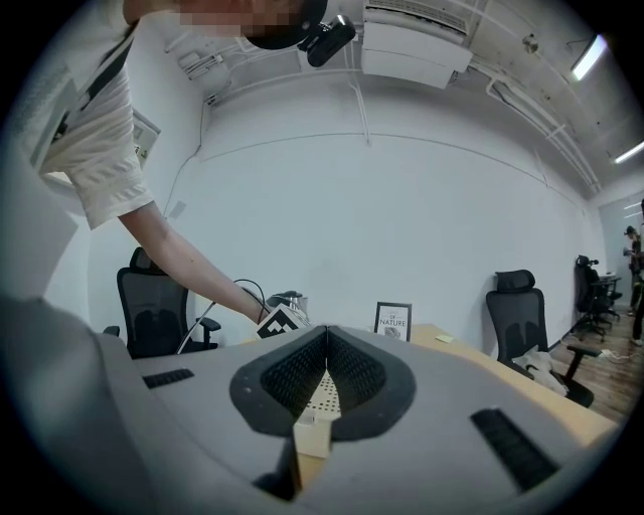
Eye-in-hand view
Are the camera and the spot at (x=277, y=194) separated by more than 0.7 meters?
yes

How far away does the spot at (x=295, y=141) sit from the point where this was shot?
1.068 meters

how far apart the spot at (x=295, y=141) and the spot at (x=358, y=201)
0.753 meters

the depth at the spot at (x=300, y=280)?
0.957 meters

